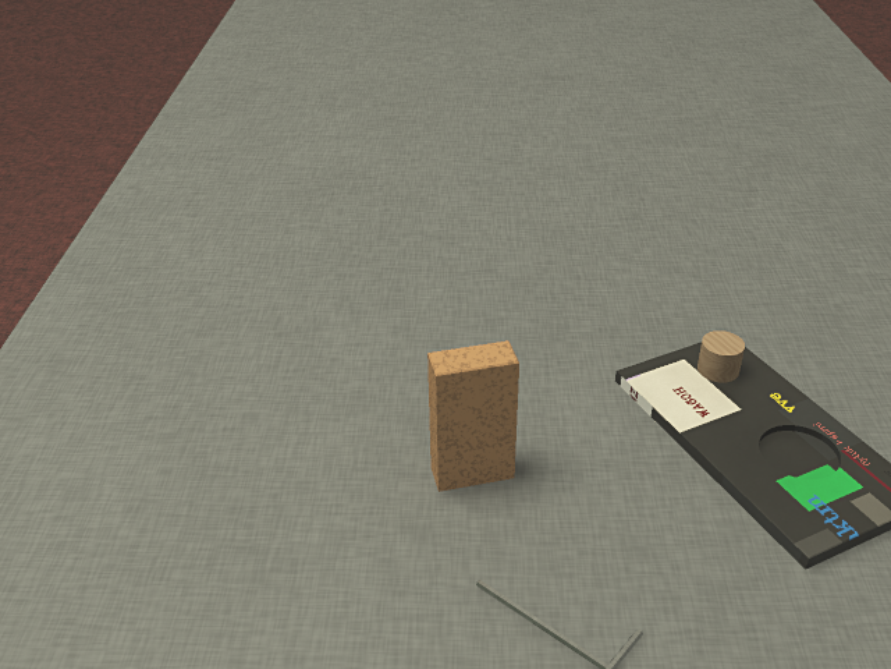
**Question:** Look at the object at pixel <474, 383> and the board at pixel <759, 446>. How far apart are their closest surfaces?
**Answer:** approx. 8.8 centimeters

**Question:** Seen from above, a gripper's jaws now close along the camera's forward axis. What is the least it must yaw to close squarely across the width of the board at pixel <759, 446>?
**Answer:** approx. 64°

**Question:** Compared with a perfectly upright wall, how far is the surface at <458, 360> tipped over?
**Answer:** approx. 90°

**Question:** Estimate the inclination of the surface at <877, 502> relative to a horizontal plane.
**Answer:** approx. 0°

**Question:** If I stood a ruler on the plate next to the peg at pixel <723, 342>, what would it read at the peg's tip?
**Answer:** approx. 1.9 centimeters

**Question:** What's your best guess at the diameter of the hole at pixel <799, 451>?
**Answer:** approx. 4.1 centimeters

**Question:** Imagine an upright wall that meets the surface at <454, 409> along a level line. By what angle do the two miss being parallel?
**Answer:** approx. 0°

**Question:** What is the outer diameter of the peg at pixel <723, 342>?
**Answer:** approx. 2.4 centimeters

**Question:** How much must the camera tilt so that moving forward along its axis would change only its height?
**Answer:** approx. 54°

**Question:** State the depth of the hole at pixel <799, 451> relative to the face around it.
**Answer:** approx. 0.4 centimeters

